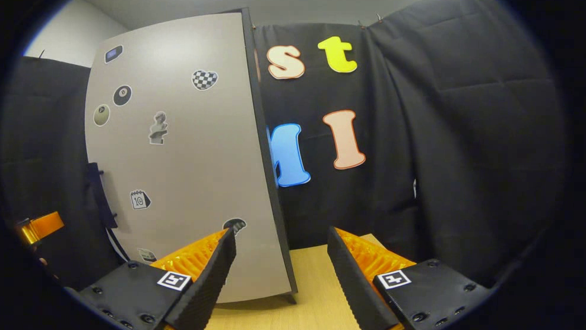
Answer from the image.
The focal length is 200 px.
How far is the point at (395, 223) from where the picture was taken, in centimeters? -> 95.2 centimeters.
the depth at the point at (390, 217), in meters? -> 0.967 meters.
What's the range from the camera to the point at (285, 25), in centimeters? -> 84.2 centimeters.
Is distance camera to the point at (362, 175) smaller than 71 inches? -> Yes.
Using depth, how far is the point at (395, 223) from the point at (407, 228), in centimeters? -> 8.8 centimeters.
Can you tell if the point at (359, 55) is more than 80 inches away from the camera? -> No.
